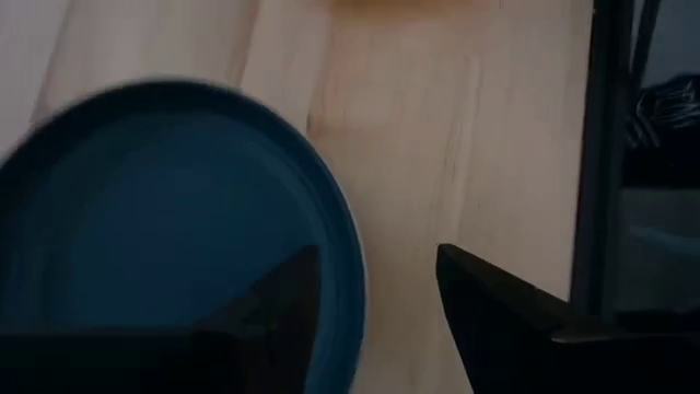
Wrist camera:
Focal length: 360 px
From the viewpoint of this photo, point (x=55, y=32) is 24 cm away.
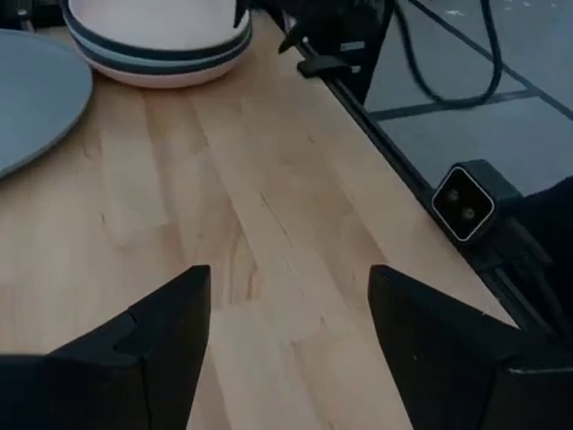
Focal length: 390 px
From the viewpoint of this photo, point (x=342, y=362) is 23 cm away.
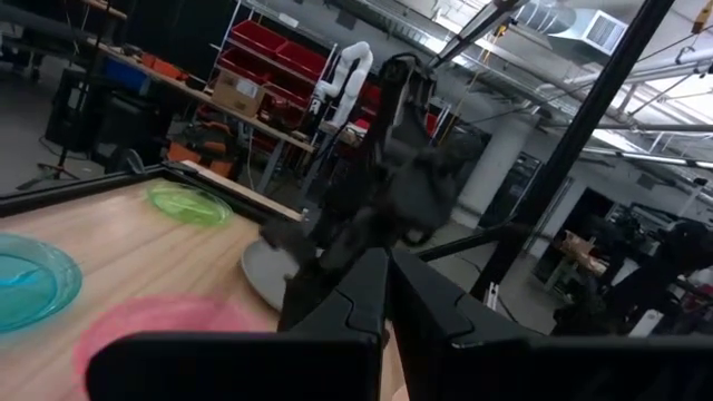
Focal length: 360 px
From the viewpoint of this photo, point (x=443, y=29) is 451 cm away.
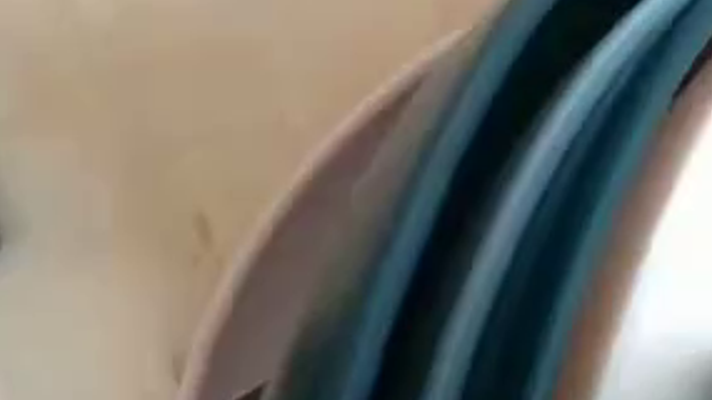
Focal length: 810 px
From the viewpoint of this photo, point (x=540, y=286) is 7 cm away.
